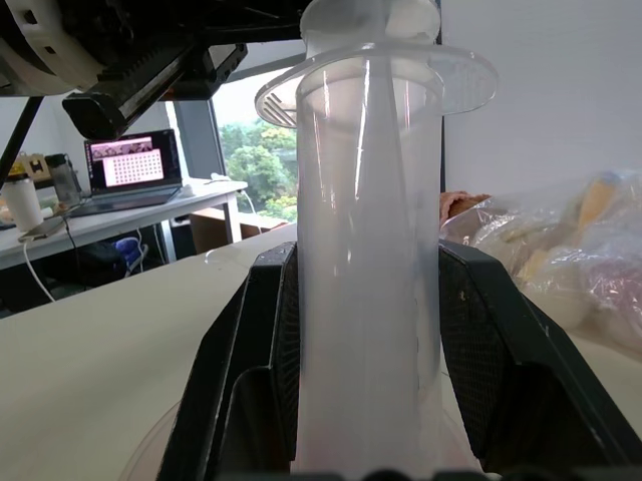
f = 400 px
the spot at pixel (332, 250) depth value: 8.3 centimetres
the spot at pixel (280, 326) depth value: 6.6 centimetres
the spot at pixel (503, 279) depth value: 7.0 centimetres
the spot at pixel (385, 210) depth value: 8.2 centimetres
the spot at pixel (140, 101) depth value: 11.4 centimetres
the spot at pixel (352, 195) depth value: 8.2 centimetres
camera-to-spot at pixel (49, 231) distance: 96.8 centimetres
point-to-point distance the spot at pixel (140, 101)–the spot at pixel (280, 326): 8.5 centimetres
